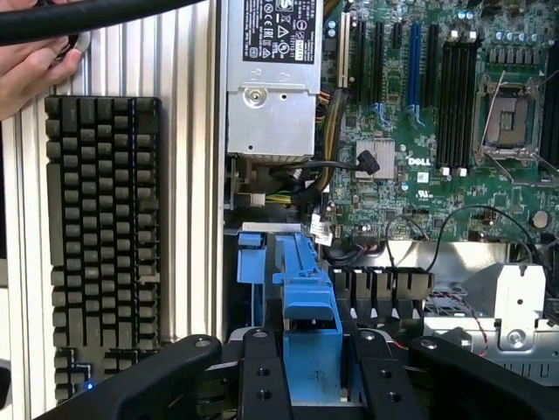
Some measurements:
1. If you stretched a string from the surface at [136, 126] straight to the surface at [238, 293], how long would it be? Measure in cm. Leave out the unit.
21.8
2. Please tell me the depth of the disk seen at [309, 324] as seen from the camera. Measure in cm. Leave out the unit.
12.2
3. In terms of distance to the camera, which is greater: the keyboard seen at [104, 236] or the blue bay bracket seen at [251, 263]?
keyboard
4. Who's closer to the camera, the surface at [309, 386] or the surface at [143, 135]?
surface at [309, 386]
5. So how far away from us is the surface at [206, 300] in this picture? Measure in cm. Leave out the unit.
42.0
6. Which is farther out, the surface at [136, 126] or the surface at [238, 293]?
surface at [136, 126]
